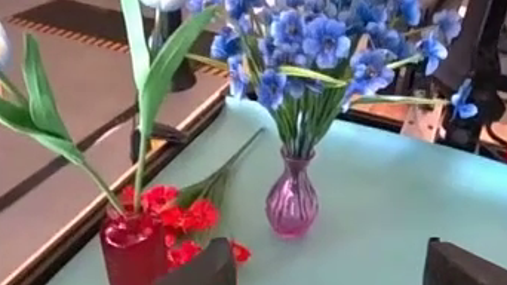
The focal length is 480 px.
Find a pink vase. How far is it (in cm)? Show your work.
Position in the image: (291, 199)
Opposite edges: (267, 195), (316, 195)
Size in pixels = 316 - 267 = 49 px
Physical size ≈ 5.5 cm
Depth = focal length × physical size / size in pixels = 480 × 5.5 / 49 = 53.9 cm
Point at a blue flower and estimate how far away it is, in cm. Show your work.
Position in the image: (326, 45)
Opposite edges: (308, 23), (342, 56)
Size in pixels = √((342 - 308)² + (56 - 23)²) = 47 px
Physical size ≈ 3.7 cm
Depth = focal length × physical size / size in pixels = 480 × 3.7 / 47 = 37.8 cm
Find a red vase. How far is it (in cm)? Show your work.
Position in the image: (132, 232)
Opposite edges: (103, 259), (166, 249)
Size in pixels = √((166 - 103)² + (259 - 249)²) = 64 px
Physical size ≈ 5.1 cm
Depth = focal length × physical size / size in pixels = 480 × 5.1 / 64 = 38.2 cm
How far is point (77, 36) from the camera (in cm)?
302.9
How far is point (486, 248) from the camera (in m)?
0.57
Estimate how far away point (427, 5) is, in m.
0.90
